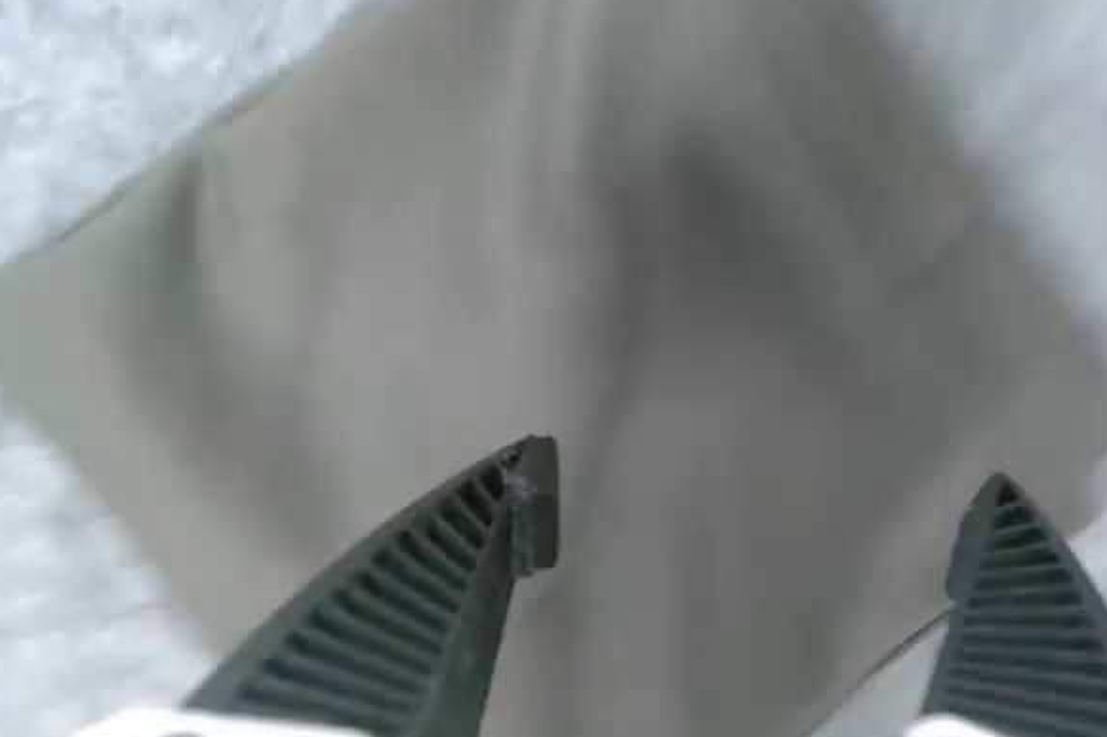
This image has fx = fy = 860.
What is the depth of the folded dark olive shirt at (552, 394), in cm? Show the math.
True size ~ 18.2 cm
Endpoints: (213, 639), (944, 112)
Size in pixels = sqrt((944 - 213)**2 + (639 - 112)**2) = 901 px
Distance from the camera = focal length * true size / size in pixels = 860 * 18.2 / 901 = 17.4 cm
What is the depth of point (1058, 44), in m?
0.17
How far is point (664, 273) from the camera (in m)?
0.17
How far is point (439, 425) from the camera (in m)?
0.17
